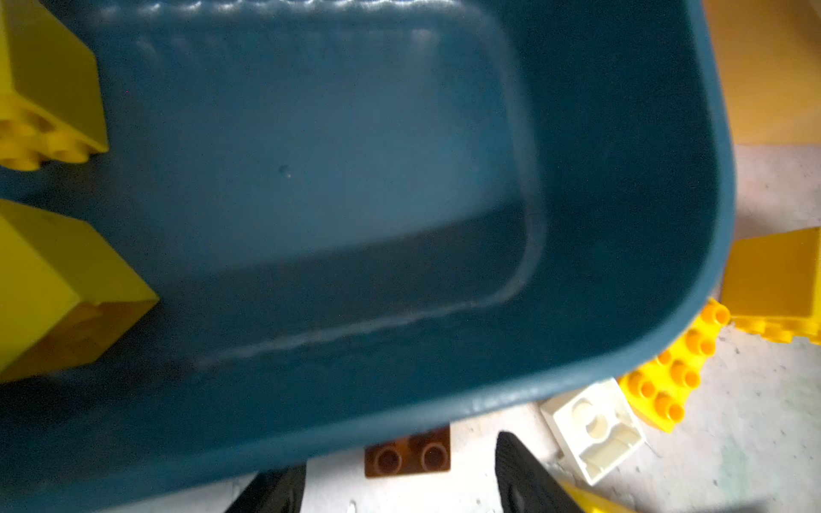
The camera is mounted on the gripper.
- If the gripper must move away from the white brick at (593, 437), should it shift left or right in this view?
- Left
- Should the gripper head left in the camera's view if it wants to get sideways closer to the white brick at (593, 437)?
- No
